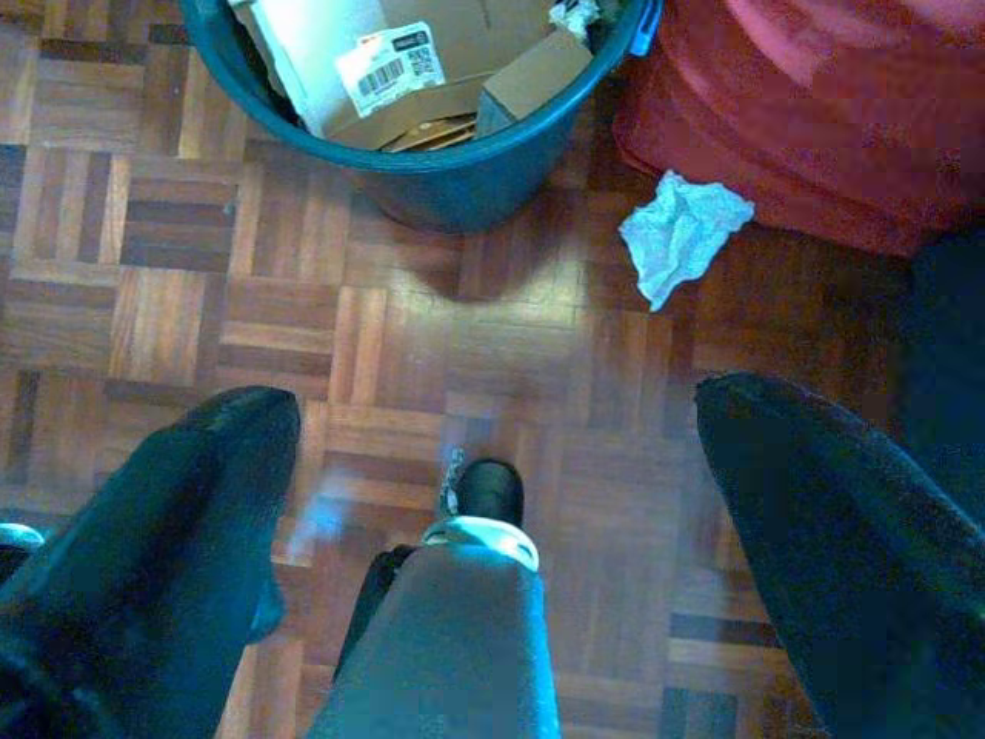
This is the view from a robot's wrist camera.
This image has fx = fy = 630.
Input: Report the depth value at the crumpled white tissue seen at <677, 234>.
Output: roughly 60.0 centimeters
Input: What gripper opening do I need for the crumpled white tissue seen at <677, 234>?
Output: roughly 11.4 centimeters
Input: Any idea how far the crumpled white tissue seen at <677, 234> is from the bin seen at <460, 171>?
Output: roughly 28.7 centimeters
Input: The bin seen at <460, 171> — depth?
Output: roughly 39.2 centimeters
